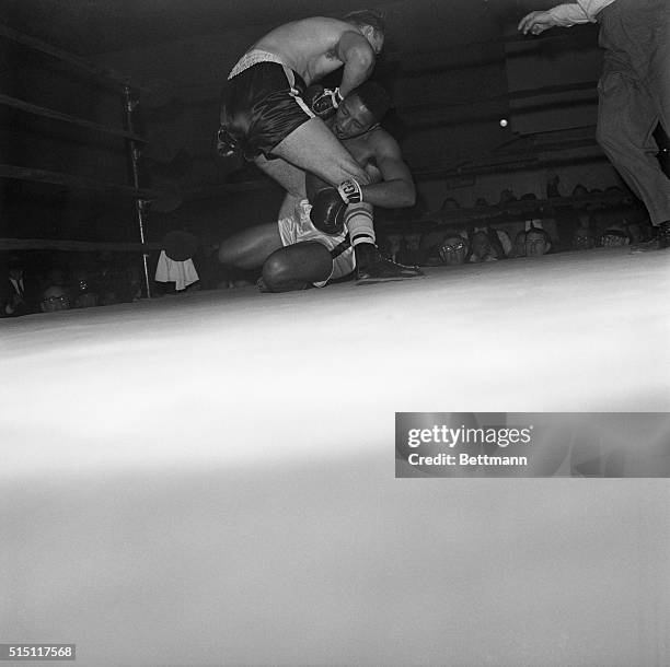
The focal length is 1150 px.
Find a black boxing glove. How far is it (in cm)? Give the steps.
Position in the image: (333, 206)
Edges: (315, 226), (355, 180)
Size in pixels = sqrt((355 - 315)**2 + (226 - 180)**2) = 61 px
Physical size ~ 25.2 cm
Depth = focal length * physical size / size in pixels = 1150 * 25.2 / 61 = 475.1 cm
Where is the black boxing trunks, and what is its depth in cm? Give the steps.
Position in the image: (261, 106)
Edges: (240, 153), (279, 60)
Size in pixels = sqrt((279 - 240)**2 + (153 - 60)**2) = 101 px
Physical size ~ 43.6 cm
Depth = focal length * physical size / size in pixels = 1150 * 43.6 / 101 = 496.4 cm
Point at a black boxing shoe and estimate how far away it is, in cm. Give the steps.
Position in the image: (380, 267)
Edges: (356, 261), (423, 275)
Size in pixels = sqrt((423 - 356)**2 + (275 - 261)**2) = 68 px
Physical size ~ 28.4 cm
Depth = focal length * physical size / size in pixels = 1150 * 28.4 / 68 = 480.3 cm
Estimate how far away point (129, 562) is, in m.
3.198
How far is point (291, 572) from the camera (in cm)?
314.6
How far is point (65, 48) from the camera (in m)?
5.218
